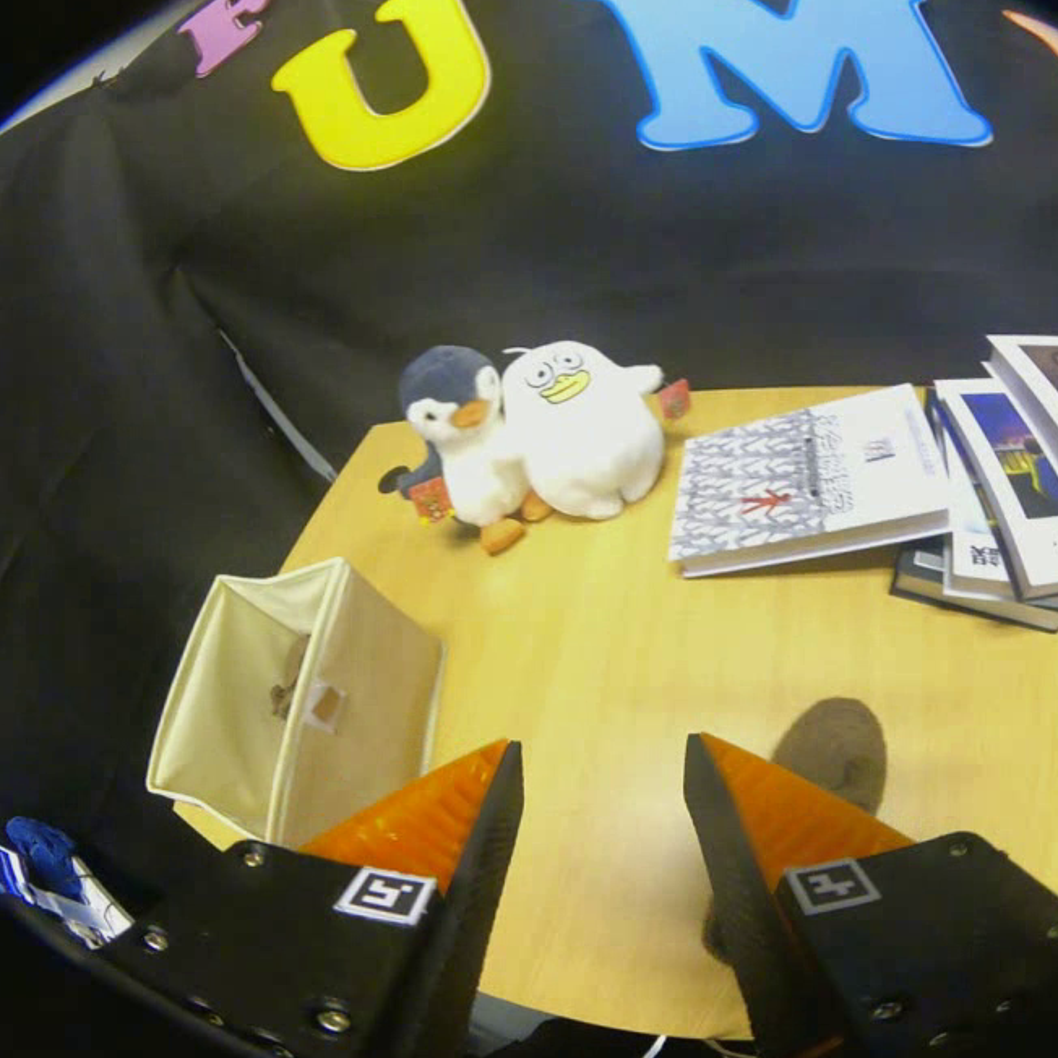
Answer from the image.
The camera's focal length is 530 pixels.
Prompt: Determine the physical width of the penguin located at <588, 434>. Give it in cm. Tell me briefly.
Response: I'd estimate 14.8cm.

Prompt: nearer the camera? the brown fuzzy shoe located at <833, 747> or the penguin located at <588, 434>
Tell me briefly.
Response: The brown fuzzy shoe is closer.

